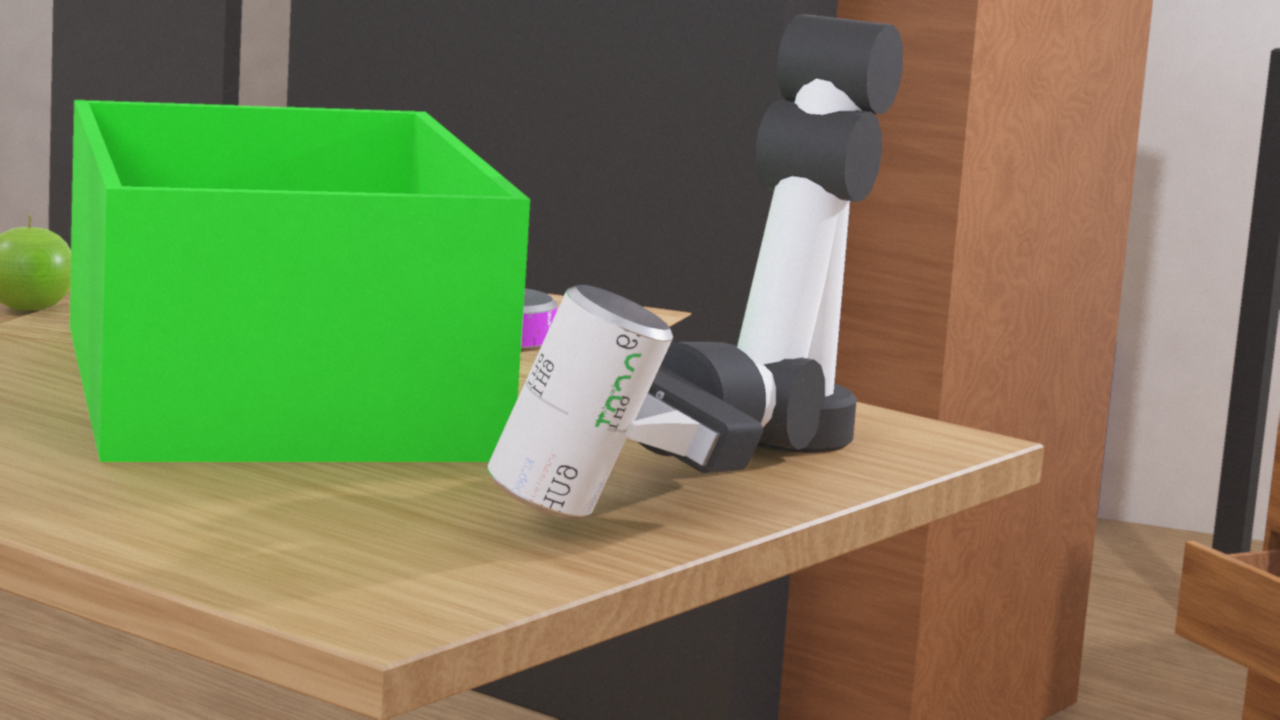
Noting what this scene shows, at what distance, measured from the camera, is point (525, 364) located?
2.010 meters

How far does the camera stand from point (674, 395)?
5.283 ft

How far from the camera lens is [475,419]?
1724 millimetres

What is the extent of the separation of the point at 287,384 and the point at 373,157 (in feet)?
1.296

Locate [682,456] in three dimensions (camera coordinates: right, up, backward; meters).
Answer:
(0.025, -0.057, -1.606)

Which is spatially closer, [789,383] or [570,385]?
[570,385]

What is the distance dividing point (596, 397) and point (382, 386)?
0.221 metres

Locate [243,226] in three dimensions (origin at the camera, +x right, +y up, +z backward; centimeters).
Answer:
(-24.2, 8.1, -165.9)

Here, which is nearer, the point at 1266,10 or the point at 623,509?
the point at 623,509

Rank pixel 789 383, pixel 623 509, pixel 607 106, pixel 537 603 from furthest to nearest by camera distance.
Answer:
pixel 607 106, pixel 789 383, pixel 623 509, pixel 537 603

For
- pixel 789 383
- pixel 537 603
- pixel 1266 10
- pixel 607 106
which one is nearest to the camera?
pixel 537 603

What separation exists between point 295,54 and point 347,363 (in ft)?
5.747

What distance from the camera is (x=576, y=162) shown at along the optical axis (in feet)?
10.320

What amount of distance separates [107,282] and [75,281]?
32.0 cm

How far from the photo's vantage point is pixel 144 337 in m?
1.659

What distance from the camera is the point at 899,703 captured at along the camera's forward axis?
311.0cm

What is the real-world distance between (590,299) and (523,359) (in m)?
0.497

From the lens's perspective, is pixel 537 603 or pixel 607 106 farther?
pixel 607 106

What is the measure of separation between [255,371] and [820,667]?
1.593 m

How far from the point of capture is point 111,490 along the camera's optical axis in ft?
5.294

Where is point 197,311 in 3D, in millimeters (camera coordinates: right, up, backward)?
(-271, 30, -1664)

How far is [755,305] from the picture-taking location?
1788mm

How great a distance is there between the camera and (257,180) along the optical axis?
2.028 meters
